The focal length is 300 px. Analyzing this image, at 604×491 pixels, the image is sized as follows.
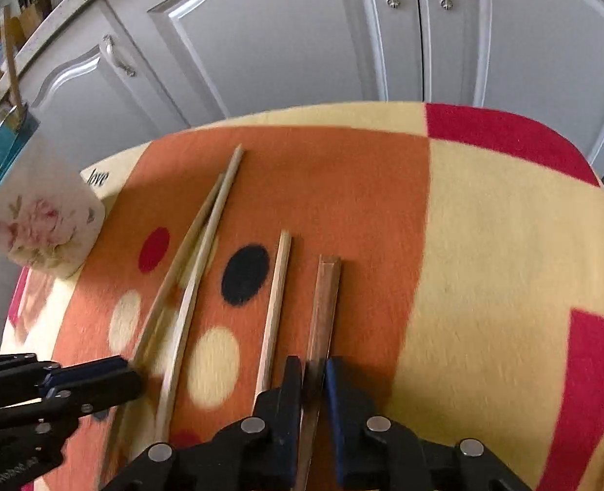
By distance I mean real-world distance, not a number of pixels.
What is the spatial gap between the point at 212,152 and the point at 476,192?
0.192 metres

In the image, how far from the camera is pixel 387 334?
0.405ft

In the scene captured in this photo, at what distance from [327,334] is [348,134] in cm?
13.5

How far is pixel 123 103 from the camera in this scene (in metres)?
0.493

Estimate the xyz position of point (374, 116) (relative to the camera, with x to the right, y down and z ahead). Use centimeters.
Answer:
(5.1, -9.5, 19.9)

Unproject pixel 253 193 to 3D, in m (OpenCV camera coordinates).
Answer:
(-0.031, -0.033, 0.188)

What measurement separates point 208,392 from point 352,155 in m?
0.160

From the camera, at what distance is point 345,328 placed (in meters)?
0.130

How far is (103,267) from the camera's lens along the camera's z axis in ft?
0.665

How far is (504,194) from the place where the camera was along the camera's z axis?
0.142 meters

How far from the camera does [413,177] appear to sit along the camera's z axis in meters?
0.162

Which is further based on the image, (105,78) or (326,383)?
(105,78)

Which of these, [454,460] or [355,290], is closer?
[454,460]

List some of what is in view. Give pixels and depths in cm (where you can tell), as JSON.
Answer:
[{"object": "floral utensil cup", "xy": [45, 222]}, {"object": "single chopstick", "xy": [275, 314], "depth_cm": 13.9}, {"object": "brown-handled fork", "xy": [323, 305], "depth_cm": 13.2}]

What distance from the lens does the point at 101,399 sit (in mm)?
114

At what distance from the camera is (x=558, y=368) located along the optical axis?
90 mm

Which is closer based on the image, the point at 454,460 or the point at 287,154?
the point at 454,460

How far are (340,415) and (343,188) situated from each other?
0.126 metres
